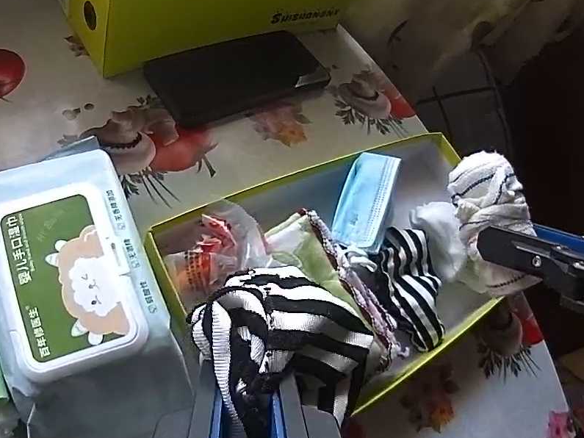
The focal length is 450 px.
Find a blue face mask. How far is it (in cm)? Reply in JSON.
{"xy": [366, 200], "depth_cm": 30.0}
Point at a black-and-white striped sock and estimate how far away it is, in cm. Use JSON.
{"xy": [281, 333], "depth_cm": 11.2}
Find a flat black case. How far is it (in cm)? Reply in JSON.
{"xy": [237, 76], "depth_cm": 36.6}
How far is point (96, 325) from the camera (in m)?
0.199
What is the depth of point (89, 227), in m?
0.219
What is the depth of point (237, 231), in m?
0.278
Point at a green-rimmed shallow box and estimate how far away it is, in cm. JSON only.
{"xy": [289, 187], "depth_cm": 31.2}
